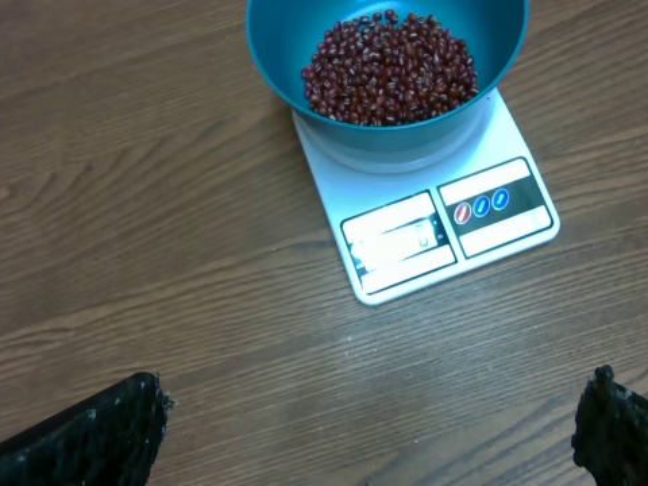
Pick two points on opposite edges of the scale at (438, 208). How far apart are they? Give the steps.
True size ≈ 15.2 cm
Edge pixels: (325, 213), (523, 140)
Apparent size = √((523 - 325)² + (213 - 140)²) = 211 px
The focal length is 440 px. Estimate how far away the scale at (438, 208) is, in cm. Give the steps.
Depth = focal length · true size / apparent size = 440 · 15.2 / 211 = 31.7 cm
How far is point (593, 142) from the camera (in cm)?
33.8
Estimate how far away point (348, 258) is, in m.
0.304
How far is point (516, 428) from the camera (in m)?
0.285
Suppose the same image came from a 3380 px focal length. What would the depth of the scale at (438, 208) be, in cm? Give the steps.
Depth = focal length · true size / apparent size = 3380 · 15.2 / 211 = 243.5 cm
